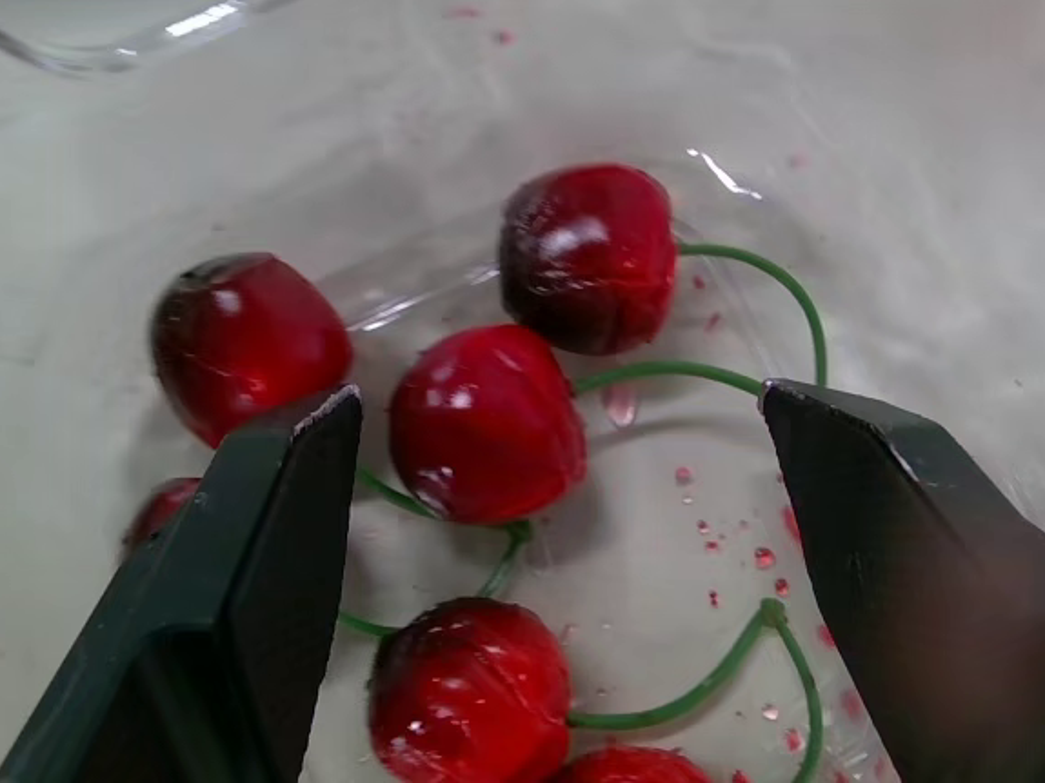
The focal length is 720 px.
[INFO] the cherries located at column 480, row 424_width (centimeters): 2.9
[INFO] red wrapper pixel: Not in this picture.
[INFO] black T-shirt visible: No.
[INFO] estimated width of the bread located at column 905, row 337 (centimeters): No bread visible.
